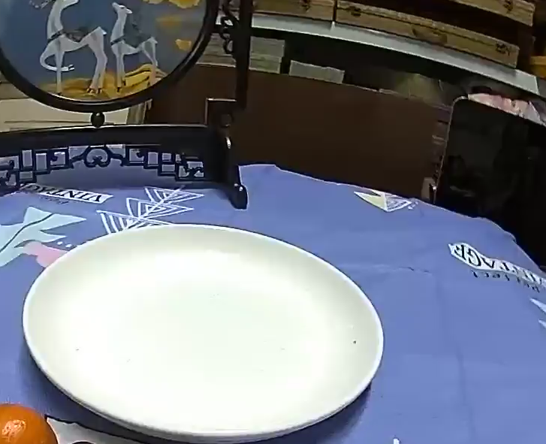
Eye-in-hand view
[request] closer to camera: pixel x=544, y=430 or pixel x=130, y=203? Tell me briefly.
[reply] In the comparison between pixel x=544, y=430 and pixel x=130, y=203, the closer to the camera is pixel x=544, y=430.
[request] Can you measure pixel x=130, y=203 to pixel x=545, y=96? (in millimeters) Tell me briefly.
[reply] The distance from pixel x=130, y=203 to pixel x=545, y=96 is 1210 mm.
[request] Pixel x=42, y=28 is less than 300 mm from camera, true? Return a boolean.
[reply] false
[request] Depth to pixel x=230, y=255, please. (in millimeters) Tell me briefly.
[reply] The camera sees pixel x=230, y=255 at a depth of 427 mm.
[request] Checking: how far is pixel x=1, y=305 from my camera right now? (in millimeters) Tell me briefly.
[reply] Pixel x=1, y=305 has a depth from the camera of 332 mm.
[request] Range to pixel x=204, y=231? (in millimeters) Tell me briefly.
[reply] Pixel x=204, y=231 sits 433 mm from the camera.
